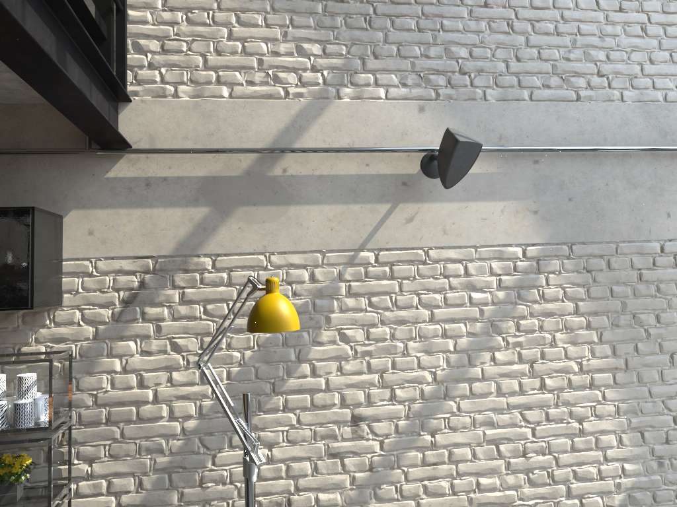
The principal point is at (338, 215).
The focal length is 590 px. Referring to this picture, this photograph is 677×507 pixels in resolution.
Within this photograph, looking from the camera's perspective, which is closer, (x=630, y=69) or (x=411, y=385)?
(x=411, y=385)

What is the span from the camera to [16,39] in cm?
154

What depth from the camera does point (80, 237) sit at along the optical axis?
9.12 ft

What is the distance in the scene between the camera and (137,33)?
292cm

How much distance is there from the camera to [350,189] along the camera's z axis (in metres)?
3.00

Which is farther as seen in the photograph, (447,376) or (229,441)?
(447,376)

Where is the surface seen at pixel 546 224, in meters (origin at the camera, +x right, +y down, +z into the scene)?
(1.12, 0.05, 3.15)

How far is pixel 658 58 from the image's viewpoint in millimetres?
3360

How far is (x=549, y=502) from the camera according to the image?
9.85 ft

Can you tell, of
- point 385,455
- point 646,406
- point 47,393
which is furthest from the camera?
point 646,406

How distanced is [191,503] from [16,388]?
0.95 meters

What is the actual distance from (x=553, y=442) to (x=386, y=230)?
1401 millimetres

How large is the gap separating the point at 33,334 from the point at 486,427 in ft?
7.40

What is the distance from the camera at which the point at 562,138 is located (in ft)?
10.6

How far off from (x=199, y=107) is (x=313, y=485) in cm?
194

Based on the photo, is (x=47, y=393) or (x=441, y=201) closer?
(x=47, y=393)

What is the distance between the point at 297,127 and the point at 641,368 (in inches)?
88.8

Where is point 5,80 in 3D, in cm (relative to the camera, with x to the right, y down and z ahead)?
(-141, -57, 248)

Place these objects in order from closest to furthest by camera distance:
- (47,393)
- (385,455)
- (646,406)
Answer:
(47,393)
(385,455)
(646,406)

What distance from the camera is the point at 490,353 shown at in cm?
304

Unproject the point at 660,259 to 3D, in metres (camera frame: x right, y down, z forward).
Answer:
(1.78, 0.24, 3.23)

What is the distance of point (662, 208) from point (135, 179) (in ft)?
9.29

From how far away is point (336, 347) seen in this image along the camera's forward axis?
2916mm
